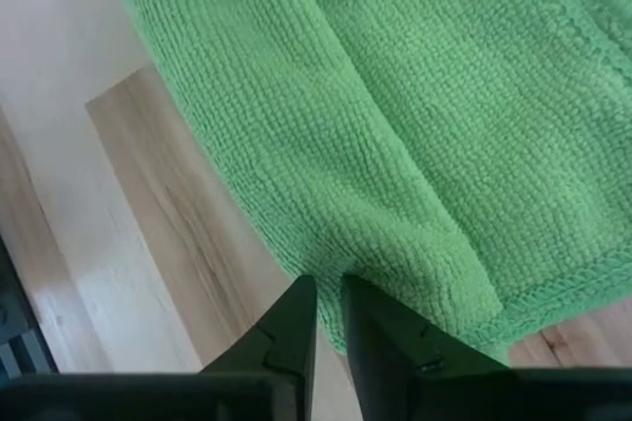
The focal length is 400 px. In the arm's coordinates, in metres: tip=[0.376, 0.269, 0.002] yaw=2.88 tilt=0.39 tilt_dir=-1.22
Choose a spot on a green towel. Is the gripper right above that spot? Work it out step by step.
Green towel: pixel (436, 135)
Where the gripper would land: (331, 286)
Offset right in the image ≈ 0.028 m
Offset up in the image ≈ 0.042 m
Image right, in the arm's axes = (cos(yaw), sin(yaw)) = (cos(2.88), sin(2.88)) = (-0.966, 0.259)
Image up, in the arm's axes = (-sin(yaw), cos(yaw)) = (-0.259, -0.966)
Move = offset right × image right + offset up × image up = 0.028 × (-0.966, 0.259) + 0.042 × (-0.259, -0.966) = (-0.038, -0.033) m
Target = tip + move = (0.376, 0.269) + (-0.038, -0.033) = (0.338, 0.236) m
Distance to move = √((-0.038)² + (-0.033)²) = 0.050 m
Lined up (within 0.02 m)? 0.050 ≥ 0.02, so no
